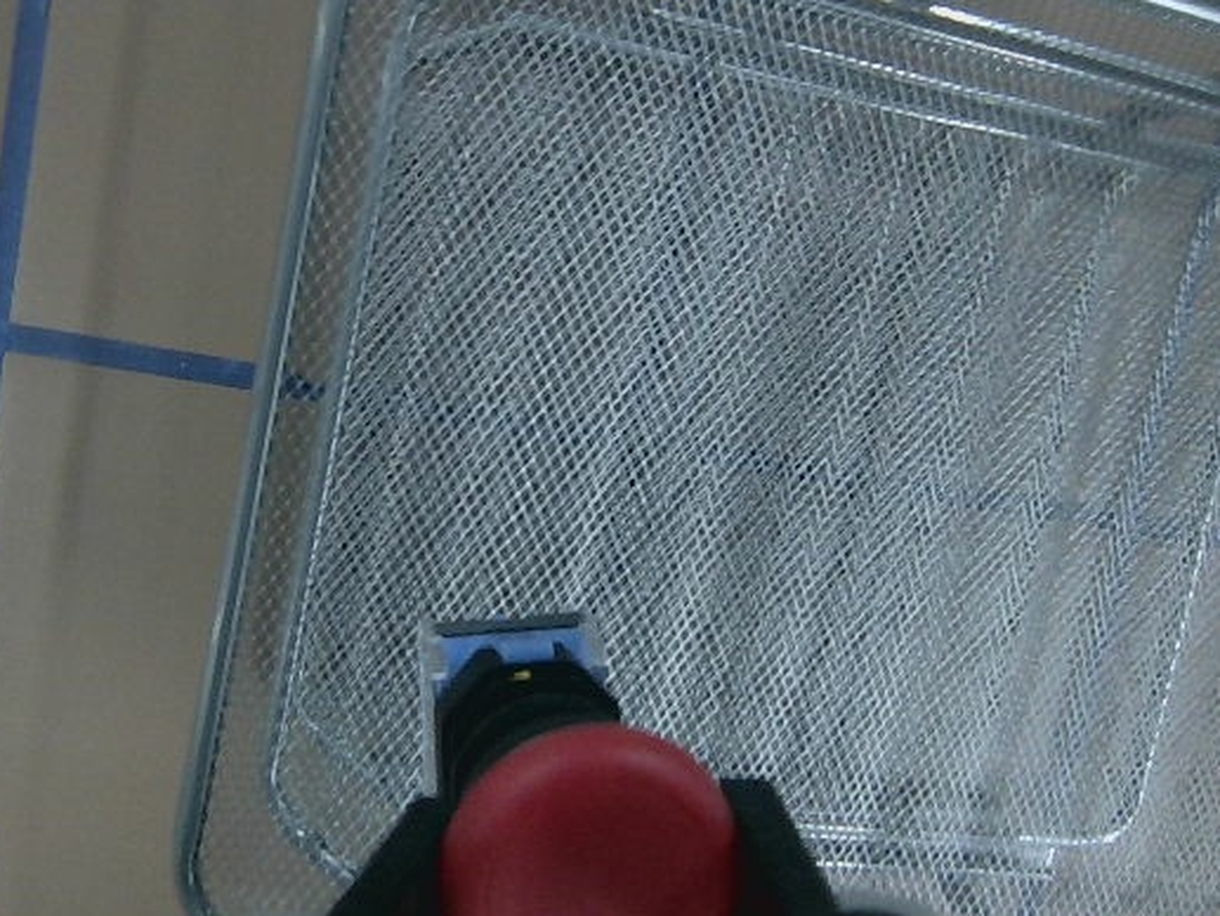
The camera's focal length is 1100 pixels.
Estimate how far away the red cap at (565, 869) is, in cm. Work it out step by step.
Physical size: about 3.7 cm
Edge pixels: (442, 869), (735, 869)
Apparent size = 735 - 442 = 293 px
Depth = focal length * physical size / apparent size = 1100 * 3.7 / 293 = 13.9 cm
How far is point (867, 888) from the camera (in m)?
0.46
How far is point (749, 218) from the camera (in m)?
0.41
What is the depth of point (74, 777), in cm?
41.2
